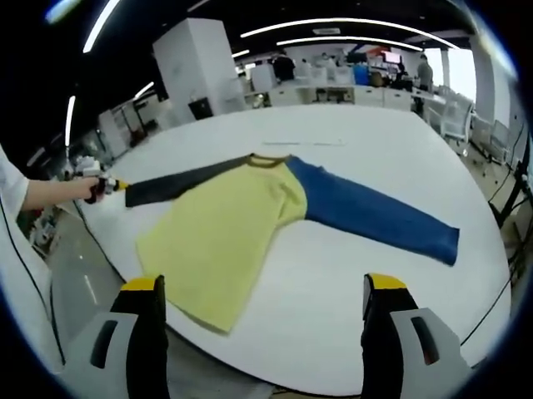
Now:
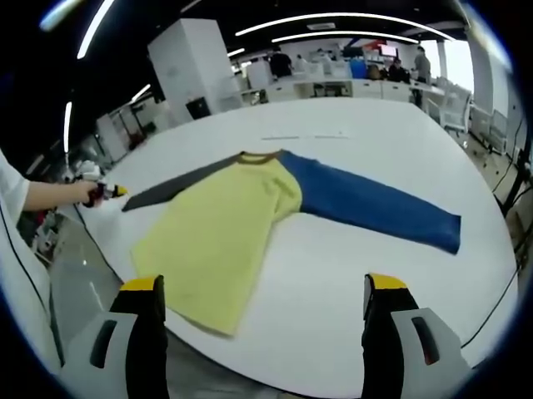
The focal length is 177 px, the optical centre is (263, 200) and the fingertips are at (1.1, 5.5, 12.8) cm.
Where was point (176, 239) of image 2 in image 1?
[180, 237]
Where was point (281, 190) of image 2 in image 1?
[286, 196]
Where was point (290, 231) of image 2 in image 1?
[294, 237]
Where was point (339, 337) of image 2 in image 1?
[337, 338]
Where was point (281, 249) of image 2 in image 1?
[284, 253]
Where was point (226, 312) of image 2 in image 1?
[226, 310]
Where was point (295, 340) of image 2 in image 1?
[292, 339]
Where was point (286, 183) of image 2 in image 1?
[293, 189]
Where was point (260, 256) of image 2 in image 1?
[261, 258]
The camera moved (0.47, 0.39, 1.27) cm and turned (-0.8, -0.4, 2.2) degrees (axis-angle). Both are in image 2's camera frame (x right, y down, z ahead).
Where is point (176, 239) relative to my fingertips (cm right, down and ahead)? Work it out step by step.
Match in image 1: (180, 237)
Lens distortion: small
Corrected for the turn = (180, 237) rotated by (0.8, 0.4, -2.2) degrees = (183, 237)
Parallax in x = 183 − 176 = 7 px, too small to triangulate
Depth by eye ≈ 31.3 cm
Right of the camera ≈ -17.0 cm
Down from the camera ≈ 7.8 cm
Offset = (right, down, depth) − fingertips = (-17.0, 7.8, 31.3) − (1.1, 5.5, 12.8) = (-18.1, 2.3, 18.5) cm
Between the fingers? no
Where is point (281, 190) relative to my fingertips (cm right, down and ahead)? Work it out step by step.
Match in image 1: (286, 196)
Lens distortion: small
Corrected for the turn = (286, 196) rotated by (0.8, 0.4, -2.2) degrees = (287, 193)
Parallax in x = 287 − 281 = 6 px, too small to triangulate
Depth by eye ≈ 33.8 cm
Right of the camera = (x − centre x) × depth ÷ focal length = (281 − 263) × 33.8 ÷ 177 = 3.4 cm
Down from the camera = (y − centre y) × depth ÷ focal length = (190 − 200) × 33.8 ÷ 177 = -1.9 cm
Offset = (right, down, depth) − fingertips = (3.4, -1.9, 33.8) − (1.1, 5.5, 12.8) = (2.3, -7.4, 21.0) cm
Between the fingers? no
